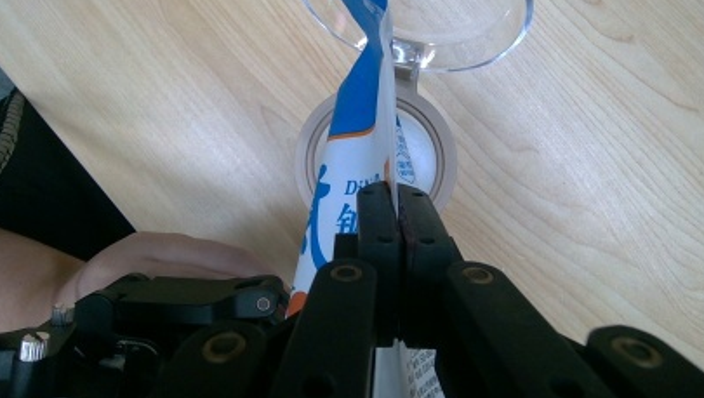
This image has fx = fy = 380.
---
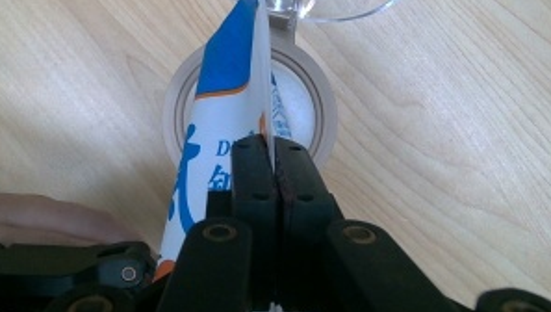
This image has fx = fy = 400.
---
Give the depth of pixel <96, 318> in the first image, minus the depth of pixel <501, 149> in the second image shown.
-15.2 cm.

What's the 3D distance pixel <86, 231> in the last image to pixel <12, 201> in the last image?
3.9 cm.

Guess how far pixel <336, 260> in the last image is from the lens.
7.0 cm.

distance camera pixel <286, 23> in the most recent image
17.8 cm.

